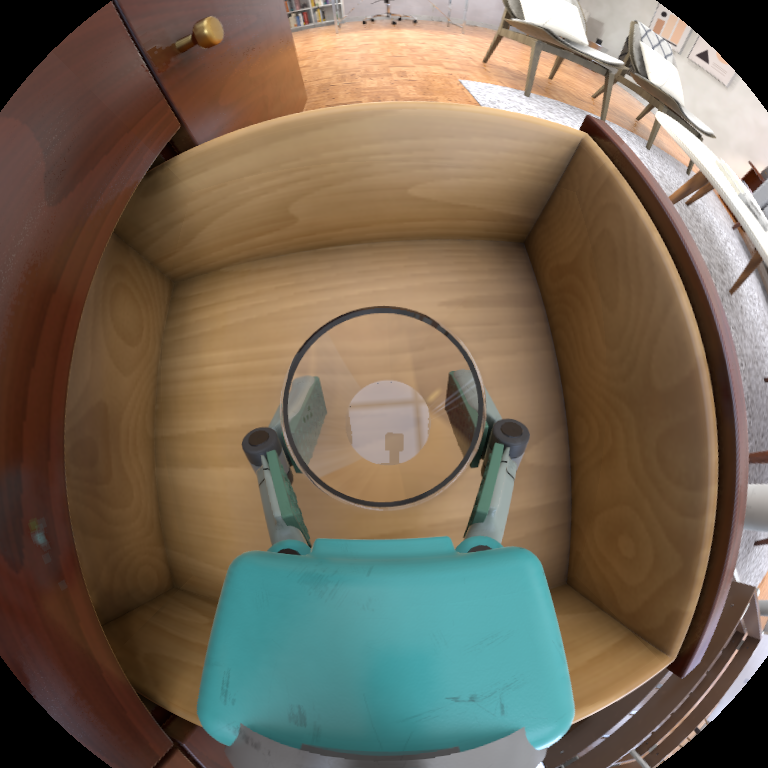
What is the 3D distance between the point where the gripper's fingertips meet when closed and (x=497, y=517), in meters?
0.077

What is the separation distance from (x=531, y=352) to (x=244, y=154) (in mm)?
243

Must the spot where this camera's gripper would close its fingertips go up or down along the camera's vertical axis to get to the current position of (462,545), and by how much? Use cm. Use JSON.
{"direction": "down", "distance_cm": 3.2}

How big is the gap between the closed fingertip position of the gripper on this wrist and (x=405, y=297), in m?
0.107

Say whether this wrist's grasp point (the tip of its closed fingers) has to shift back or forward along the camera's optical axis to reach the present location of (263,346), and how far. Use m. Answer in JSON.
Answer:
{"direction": "forward", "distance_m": 0.071}

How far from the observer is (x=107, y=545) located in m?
0.112

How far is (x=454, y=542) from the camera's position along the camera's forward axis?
6.84 inches

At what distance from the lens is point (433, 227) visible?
206 mm

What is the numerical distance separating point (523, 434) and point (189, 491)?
0.242 m

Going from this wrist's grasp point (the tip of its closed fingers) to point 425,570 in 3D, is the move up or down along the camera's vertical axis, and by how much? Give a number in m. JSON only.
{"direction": "down", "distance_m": 0.027}

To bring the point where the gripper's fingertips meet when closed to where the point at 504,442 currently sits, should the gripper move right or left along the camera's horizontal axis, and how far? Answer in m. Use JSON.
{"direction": "right", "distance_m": 0.042}

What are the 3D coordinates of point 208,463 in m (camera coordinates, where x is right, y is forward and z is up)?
(-0.140, 0.190, -0.063)

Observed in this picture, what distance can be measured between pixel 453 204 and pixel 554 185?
8.2cm

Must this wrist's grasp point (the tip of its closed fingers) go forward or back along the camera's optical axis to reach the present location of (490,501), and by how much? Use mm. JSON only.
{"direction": "back", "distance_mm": 63}

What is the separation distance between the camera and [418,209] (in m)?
0.185

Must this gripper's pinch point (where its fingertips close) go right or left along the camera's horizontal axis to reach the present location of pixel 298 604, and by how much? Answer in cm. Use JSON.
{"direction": "left", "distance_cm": 1.6}

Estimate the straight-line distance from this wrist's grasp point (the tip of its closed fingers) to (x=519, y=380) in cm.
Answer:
11.7

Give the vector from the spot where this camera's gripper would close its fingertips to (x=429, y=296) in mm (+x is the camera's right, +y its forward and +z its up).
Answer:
(35, 74, 77)

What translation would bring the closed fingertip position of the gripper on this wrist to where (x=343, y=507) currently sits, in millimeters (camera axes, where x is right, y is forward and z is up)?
(-28, 45, -76)

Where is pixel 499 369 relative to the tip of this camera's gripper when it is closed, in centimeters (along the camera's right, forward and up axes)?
(8.5, 6.1, 2.0)
